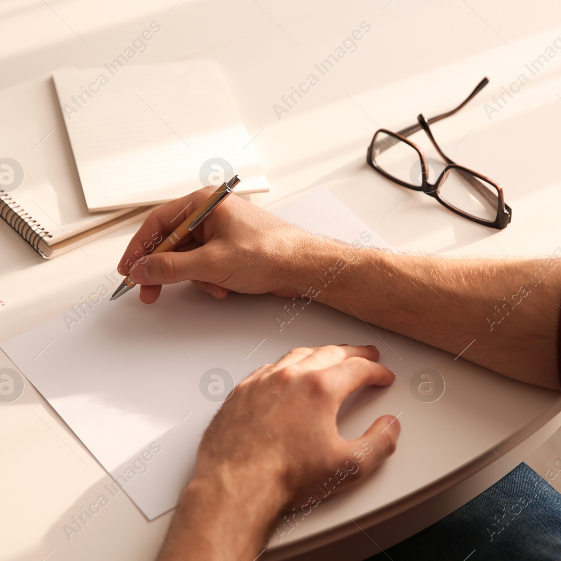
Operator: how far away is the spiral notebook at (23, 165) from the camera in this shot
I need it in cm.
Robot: around 71.2 centimeters
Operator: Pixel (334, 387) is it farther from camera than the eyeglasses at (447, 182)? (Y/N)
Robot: N
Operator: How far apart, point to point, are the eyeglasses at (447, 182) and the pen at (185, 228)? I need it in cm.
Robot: around 22.9 centimeters
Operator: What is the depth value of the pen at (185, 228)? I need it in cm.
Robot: around 64.7 centimeters
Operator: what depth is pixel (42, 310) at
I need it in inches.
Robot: around 25.1 inches
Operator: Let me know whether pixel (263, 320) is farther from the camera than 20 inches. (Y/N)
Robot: Y
